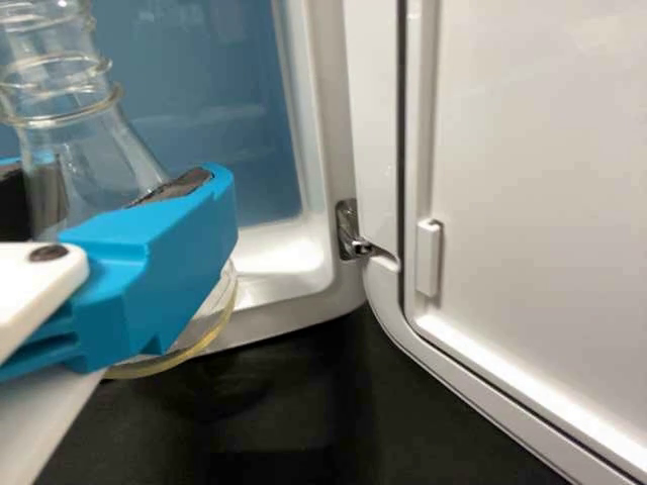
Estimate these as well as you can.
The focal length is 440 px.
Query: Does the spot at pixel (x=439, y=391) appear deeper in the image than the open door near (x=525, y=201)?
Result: Yes
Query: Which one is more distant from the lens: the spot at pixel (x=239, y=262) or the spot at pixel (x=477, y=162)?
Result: The spot at pixel (x=239, y=262)
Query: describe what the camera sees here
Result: A blue gripper holds a clear glass flask in front of a white cabinet-like unit with its door open and a blue panel inside.
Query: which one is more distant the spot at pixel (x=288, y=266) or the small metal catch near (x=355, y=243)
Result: The spot at pixel (x=288, y=266)
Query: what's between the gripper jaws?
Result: A clear glass flask with a ridged neck is between the jaws.
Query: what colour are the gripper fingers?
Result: The gripper fingers are bright blue with dark pads.
